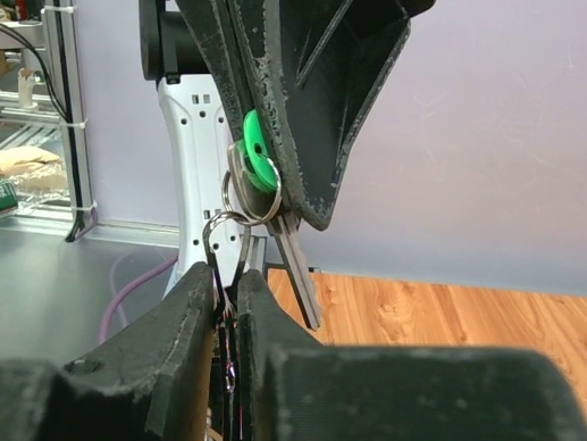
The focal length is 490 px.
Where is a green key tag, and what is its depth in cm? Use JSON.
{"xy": [262, 176], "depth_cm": 12.0}
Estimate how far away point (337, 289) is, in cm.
69.8
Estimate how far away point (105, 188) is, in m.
0.78
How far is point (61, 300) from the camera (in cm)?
63.9
